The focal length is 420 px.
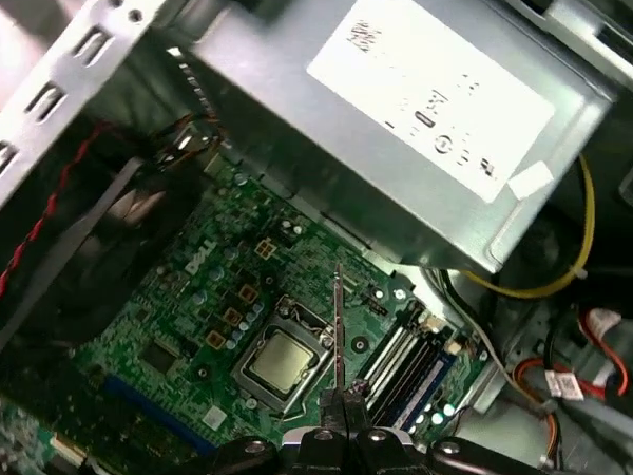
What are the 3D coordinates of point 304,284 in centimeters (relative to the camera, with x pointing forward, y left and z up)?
(28.2, 0.8, -3.2)

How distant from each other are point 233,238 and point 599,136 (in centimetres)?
21.2

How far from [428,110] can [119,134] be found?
0.117m

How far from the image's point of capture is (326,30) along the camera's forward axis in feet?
0.472

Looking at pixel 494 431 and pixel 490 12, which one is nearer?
pixel 490 12

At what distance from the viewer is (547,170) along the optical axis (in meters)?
0.147

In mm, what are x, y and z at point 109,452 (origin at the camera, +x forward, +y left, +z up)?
(208, 105, -109)

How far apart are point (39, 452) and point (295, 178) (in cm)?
24.2

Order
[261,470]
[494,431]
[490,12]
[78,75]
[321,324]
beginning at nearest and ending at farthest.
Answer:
[261,470] → [78,75] → [490,12] → [321,324] → [494,431]

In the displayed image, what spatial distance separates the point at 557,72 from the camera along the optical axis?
14.8 cm

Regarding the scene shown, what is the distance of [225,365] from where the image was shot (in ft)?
0.906

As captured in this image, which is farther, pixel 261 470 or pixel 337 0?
pixel 337 0

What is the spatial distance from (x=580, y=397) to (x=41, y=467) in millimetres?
323

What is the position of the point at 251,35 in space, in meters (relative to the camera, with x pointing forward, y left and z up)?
(0.142, 0.022, 0.069)

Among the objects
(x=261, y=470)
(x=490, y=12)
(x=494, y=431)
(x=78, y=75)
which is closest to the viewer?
(x=261, y=470)

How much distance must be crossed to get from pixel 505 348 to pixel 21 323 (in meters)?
0.288

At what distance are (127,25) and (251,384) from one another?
0.217 meters

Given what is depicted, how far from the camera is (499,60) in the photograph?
14.7 centimetres

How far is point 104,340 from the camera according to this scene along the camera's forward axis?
0.271m

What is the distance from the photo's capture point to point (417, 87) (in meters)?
0.145

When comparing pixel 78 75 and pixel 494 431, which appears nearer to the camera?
pixel 78 75

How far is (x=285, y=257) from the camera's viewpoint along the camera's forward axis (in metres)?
0.282

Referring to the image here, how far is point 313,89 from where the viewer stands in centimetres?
14.3
